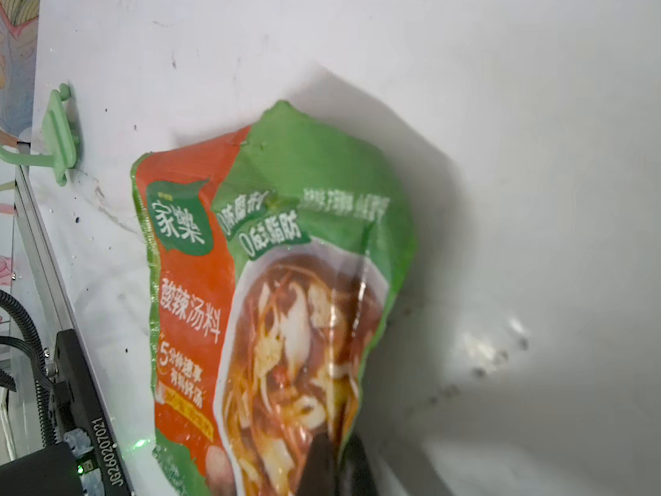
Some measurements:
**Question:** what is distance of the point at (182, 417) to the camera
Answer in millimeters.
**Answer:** 138

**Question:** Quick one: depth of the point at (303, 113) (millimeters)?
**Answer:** 106

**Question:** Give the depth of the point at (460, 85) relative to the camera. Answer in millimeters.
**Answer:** 75

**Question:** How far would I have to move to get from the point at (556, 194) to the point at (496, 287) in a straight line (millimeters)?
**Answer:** 19

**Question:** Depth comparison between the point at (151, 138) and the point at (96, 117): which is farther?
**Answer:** point at (96, 117)

